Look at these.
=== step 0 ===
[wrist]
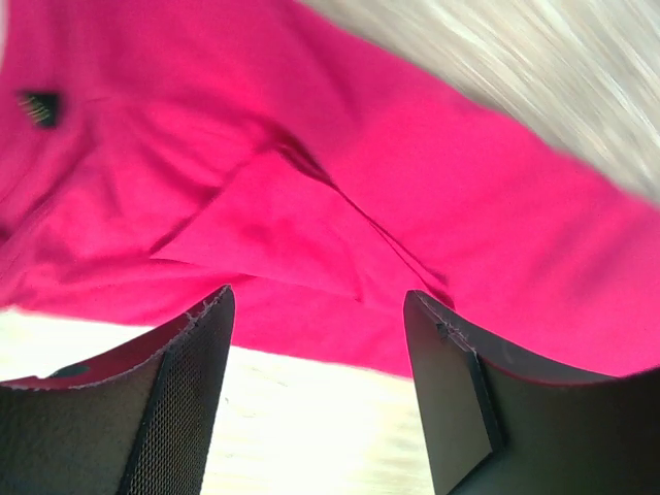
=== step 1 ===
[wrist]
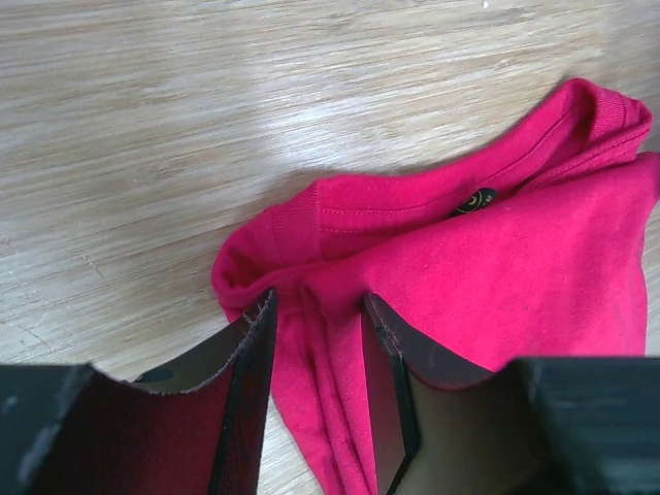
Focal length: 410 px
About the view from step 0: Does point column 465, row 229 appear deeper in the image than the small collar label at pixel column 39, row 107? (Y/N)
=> Y
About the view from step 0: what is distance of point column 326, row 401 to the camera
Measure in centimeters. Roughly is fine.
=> 32
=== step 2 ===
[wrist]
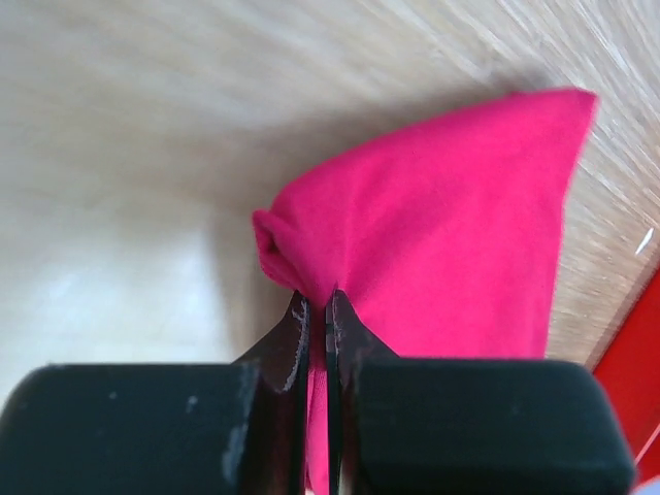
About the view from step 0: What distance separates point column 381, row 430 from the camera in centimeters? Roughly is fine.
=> 36
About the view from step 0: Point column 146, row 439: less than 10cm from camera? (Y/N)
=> Y
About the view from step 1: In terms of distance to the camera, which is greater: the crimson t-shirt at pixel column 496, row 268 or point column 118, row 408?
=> crimson t-shirt at pixel column 496, row 268
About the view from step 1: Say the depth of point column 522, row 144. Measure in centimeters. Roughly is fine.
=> 18
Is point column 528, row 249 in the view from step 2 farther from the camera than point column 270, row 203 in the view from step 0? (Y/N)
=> Y
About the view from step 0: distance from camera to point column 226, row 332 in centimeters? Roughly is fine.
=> 14
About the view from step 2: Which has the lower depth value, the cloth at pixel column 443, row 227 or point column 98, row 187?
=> point column 98, row 187
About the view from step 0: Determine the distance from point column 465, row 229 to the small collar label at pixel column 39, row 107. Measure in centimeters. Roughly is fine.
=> 23
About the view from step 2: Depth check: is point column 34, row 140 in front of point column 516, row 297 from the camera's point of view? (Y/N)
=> Y
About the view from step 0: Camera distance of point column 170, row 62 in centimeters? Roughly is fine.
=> 17
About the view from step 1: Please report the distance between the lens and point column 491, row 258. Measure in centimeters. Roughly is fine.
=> 17
